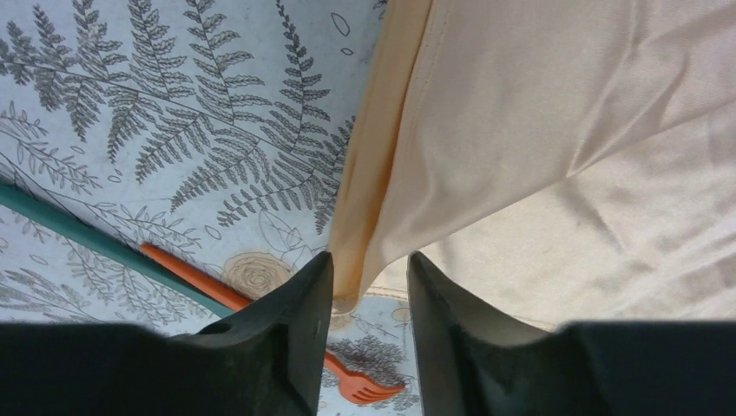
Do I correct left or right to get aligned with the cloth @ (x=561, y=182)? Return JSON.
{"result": "right"}

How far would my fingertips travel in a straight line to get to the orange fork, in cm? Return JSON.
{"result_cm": 12}

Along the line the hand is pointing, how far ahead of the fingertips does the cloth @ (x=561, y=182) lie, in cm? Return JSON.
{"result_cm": 4}

